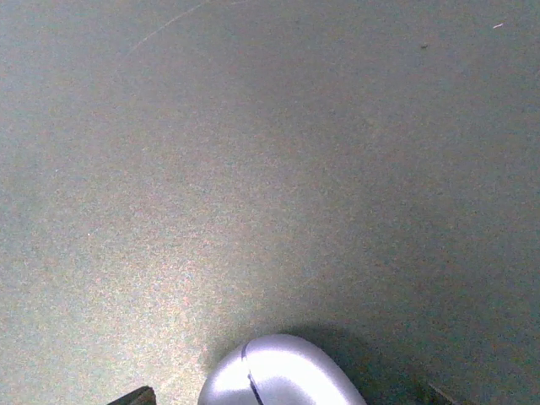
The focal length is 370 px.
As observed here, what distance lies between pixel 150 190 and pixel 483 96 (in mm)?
125

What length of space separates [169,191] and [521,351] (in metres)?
0.129

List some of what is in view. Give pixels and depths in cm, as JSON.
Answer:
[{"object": "charging case", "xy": [281, 375], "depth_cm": 10.1}]

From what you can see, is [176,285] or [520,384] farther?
[176,285]

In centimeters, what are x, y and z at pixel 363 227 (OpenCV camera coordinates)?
(3.1, 0.8, 12.2)

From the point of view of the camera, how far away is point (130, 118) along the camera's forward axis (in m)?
0.155

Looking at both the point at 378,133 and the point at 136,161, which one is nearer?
the point at 378,133

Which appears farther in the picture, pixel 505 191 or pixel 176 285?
pixel 176 285

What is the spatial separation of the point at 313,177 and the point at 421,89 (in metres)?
0.048

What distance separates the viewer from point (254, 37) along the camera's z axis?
145 millimetres

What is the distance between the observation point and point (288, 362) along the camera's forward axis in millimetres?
103

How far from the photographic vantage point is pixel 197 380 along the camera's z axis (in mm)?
128

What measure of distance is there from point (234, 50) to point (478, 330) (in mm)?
132

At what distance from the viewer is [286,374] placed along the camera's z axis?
0.332ft

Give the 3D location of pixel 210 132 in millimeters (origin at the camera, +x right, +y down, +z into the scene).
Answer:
(-23, -27, 143)

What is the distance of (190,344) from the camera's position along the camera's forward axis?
0.131m

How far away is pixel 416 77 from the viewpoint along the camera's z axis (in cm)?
12.5

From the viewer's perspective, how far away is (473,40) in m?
0.122
